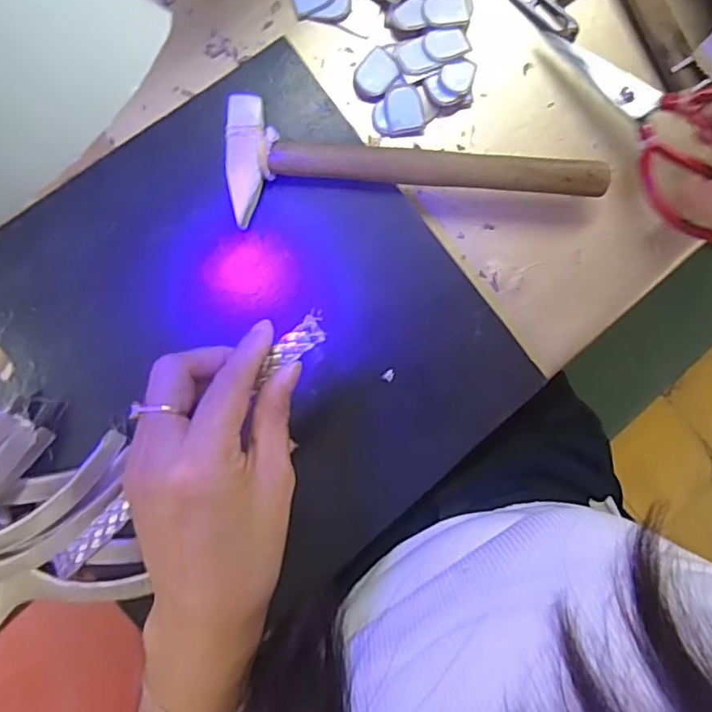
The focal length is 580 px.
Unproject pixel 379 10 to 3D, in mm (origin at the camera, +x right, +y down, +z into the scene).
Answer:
(16, -252, 396)

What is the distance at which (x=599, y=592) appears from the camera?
0.23 m

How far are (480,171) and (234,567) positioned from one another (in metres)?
0.27

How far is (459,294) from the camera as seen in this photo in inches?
15.33

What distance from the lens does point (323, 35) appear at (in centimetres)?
39.8

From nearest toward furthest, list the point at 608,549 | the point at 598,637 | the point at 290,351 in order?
the point at 598,637
the point at 608,549
the point at 290,351

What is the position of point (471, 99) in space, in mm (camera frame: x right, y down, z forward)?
(84, -188, 399)

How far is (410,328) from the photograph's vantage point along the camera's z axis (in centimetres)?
39.0

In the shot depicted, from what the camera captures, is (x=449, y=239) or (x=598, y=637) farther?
(x=449, y=239)

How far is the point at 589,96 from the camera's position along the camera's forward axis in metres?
0.39

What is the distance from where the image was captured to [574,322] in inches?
16.24

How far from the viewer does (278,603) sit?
37.3 cm

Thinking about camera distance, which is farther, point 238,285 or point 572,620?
point 238,285

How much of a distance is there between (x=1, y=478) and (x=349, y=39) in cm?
36.4

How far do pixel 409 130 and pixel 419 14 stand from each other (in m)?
0.08

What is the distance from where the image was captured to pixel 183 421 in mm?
257

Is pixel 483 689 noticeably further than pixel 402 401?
No

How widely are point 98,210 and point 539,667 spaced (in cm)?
35.5

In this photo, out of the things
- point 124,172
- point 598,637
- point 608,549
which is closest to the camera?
point 598,637

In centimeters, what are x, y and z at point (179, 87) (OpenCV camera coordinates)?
(-12.4, -19.0, 40.2)

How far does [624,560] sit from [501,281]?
0.728 ft

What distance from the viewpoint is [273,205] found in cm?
38.1

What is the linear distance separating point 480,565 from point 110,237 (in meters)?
0.30
